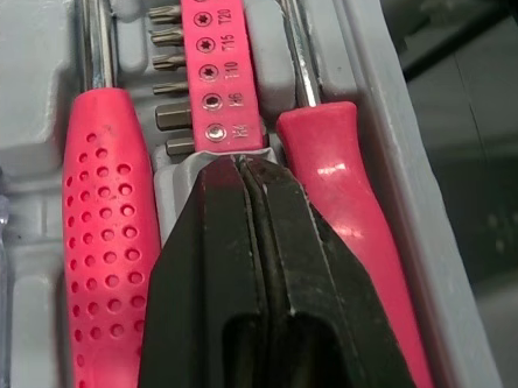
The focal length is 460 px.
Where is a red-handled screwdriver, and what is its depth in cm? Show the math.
Position in the image: (320, 131)
Endpoints: (282, 140), (356, 119)
Span in pixels = √((356 - 282)² + (140 - 119)²) = 77 px
True span ≈ 1.7 cm
Depth = focal length × true span / span in pixels = 460 × 1.7 / 77 = 10.2 cm
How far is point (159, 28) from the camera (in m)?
0.121
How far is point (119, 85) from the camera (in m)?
0.118
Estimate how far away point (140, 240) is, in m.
0.095
